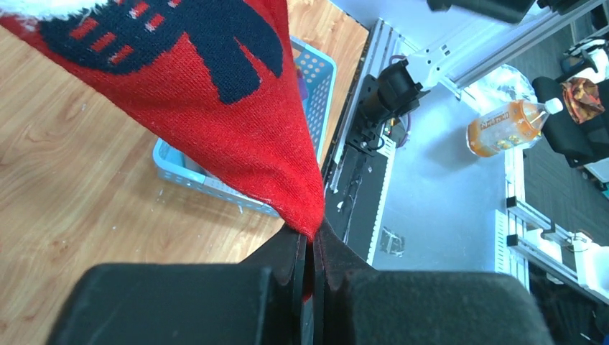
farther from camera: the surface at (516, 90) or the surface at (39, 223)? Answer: The surface at (516, 90), by depth.
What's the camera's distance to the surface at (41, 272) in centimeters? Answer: That's 33.9 centimetres.
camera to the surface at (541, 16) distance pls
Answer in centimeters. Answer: Roughly 68.5 centimetres.
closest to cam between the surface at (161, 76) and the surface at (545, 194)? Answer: The surface at (161, 76), I think.
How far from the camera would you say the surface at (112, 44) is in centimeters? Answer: About 6.5 centimetres.
